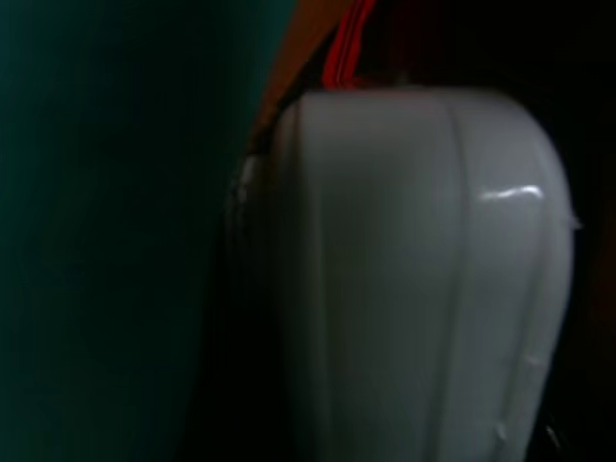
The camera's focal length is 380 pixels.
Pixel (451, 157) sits 0.072m from the camera.
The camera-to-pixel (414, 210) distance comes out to 0.071m.
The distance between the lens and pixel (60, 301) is 0.066m.
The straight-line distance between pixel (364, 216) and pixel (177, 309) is 0.039m.
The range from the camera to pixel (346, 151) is 0.073m.
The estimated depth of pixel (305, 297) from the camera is 0.073m.
